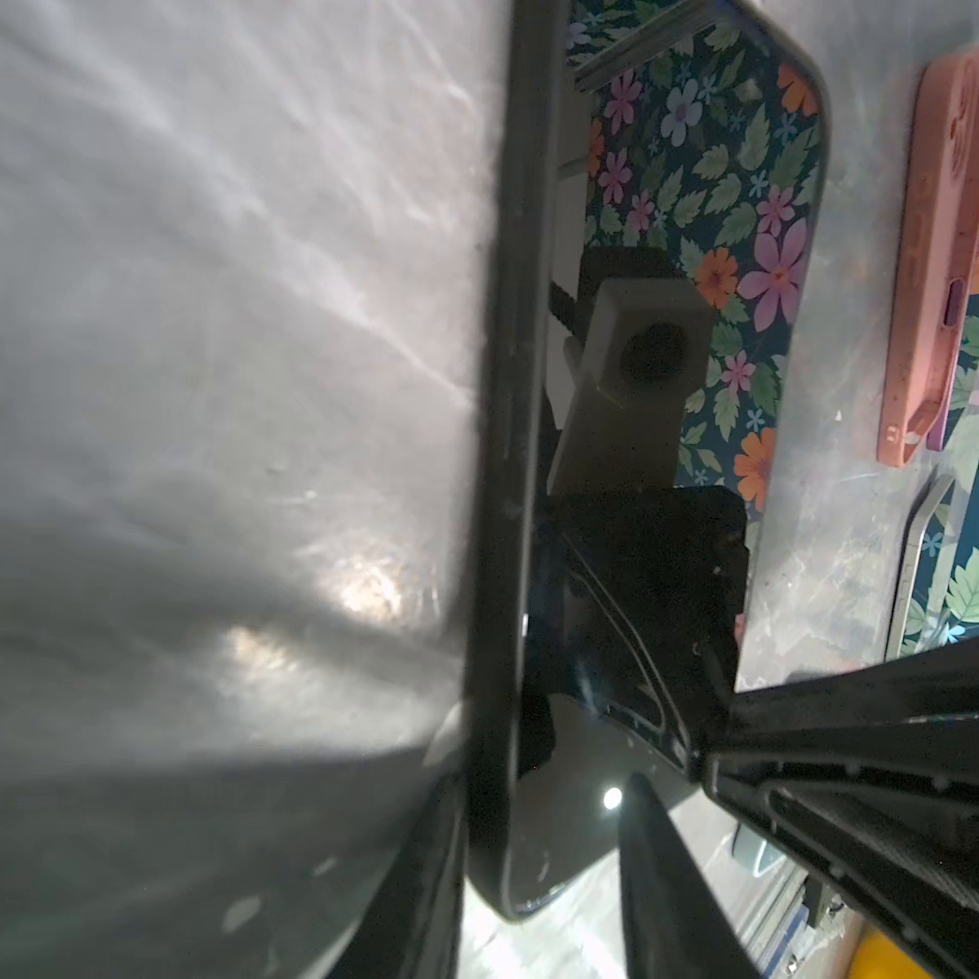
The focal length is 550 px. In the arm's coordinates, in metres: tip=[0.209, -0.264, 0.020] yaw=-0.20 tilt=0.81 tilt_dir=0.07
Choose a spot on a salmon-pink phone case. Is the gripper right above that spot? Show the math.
Salmon-pink phone case: at (956, 99)
Going straight down, the gripper lands at: (490, 768)
Offset right in the picture ≈ 0.220 m
Offset up in the picture ≈ 0.154 m
Picture right, in the arm's axes = (cos(yaw), sin(yaw)) = (cos(-0.20), sin(-0.20)) = (0.980, -0.199)
Picture up, in the arm's axes = (-sin(yaw), cos(yaw)) = (0.199, 0.980)
Move = offset right · picture right + offset up · picture up = 0.220 · (0.980, -0.199) + 0.154 · (0.199, 0.980) = (0.246, 0.107) m
New position = tip + move = (0.209, -0.264) + (0.246, 0.107) = (0.455, -0.157) m
Length of the move = √(0.246² + 0.107²) = 0.268 m
Lined up (within 0.02 m)? 0.268 ≥ 0.02, so no
